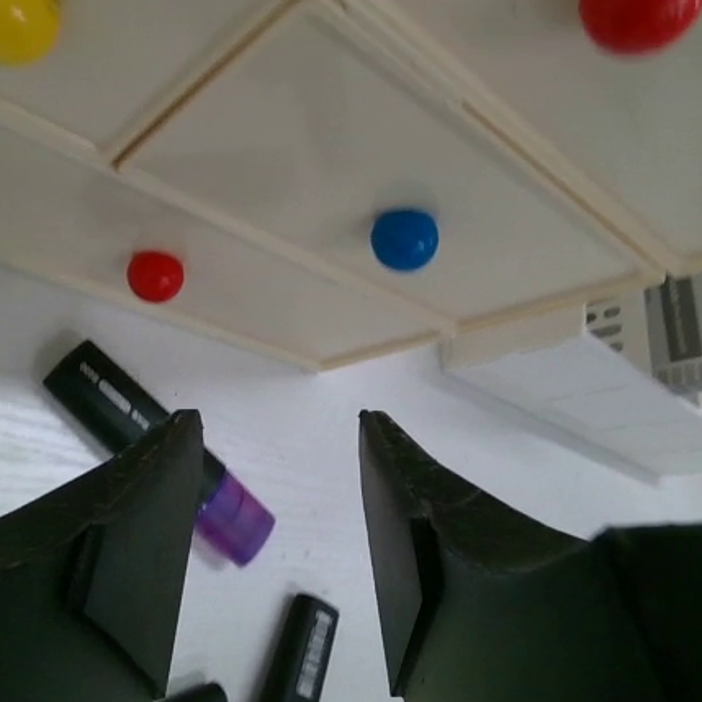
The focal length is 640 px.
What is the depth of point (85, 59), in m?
0.13
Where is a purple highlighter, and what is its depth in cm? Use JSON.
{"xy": [105, 400], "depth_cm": 22.4}
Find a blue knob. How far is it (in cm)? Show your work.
Location: (403, 238)
Endpoints: (372, 239), (437, 239)
Span in pixels = 437 - 372 = 65 px
Actual span ≈ 1.8 cm
Distance from the camera = focal length × actual span / span in pixels = 640 × 1.8 / 65 = 17.7 cm
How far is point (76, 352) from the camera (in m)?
0.22
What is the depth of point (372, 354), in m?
0.28
